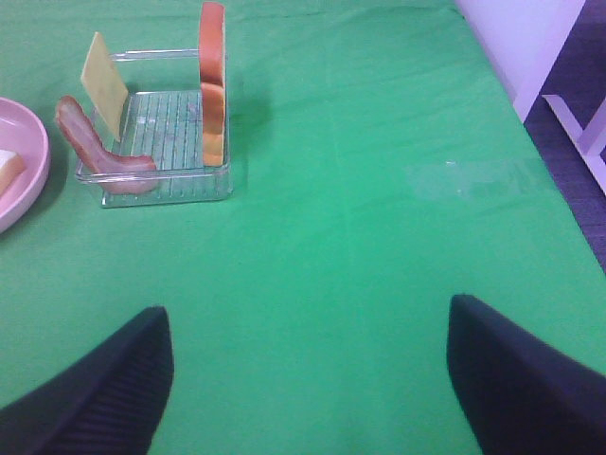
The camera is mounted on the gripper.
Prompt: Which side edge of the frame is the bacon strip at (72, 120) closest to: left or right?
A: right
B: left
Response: B

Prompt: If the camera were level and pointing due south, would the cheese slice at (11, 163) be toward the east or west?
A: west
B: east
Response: B

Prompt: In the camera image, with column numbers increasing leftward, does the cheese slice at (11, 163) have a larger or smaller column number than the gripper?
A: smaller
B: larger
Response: B

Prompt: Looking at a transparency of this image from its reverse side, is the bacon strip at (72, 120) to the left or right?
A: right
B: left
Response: A

